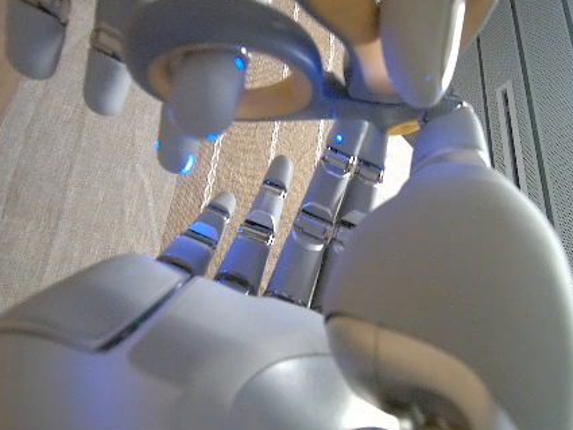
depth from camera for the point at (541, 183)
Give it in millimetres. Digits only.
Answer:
1106
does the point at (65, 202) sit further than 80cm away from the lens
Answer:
no
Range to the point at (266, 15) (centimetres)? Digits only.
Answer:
7.9
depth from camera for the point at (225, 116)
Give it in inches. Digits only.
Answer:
3.4
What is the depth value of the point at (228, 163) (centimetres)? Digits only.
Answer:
59.2
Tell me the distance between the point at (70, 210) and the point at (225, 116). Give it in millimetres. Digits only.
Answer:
483
